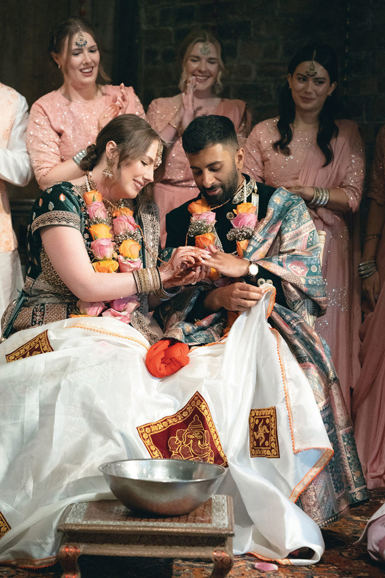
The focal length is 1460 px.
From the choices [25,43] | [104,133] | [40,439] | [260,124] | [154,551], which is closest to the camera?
[154,551]

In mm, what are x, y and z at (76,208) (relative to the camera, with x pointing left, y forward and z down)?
(485, 6106, -336)

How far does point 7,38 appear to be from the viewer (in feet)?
36.0

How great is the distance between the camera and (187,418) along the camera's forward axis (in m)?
5.40

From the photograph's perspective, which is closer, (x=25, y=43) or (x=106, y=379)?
(x=106, y=379)

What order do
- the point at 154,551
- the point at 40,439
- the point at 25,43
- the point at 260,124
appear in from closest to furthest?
the point at 154,551, the point at 40,439, the point at 260,124, the point at 25,43

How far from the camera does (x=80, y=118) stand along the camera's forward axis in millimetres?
8751

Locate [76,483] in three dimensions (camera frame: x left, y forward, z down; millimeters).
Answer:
(387, 4874, 651)

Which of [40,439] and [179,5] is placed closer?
[40,439]

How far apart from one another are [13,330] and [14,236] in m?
2.82

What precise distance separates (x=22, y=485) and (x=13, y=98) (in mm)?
4487

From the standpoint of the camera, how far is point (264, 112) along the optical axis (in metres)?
12.1

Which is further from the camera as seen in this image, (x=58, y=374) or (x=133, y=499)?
(x=58, y=374)

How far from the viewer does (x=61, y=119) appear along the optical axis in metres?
8.68

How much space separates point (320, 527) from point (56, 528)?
5.13ft

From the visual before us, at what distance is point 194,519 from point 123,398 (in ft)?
3.48

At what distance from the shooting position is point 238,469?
17.3ft

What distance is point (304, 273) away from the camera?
6320mm

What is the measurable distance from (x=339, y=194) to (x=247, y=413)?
3269 mm

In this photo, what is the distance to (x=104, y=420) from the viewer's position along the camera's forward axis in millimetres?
5117

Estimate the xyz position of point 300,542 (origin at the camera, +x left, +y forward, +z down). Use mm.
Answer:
(-373, 5007, 870)

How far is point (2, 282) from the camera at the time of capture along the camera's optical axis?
878 centimetres

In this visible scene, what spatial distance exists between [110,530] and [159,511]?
19 cm
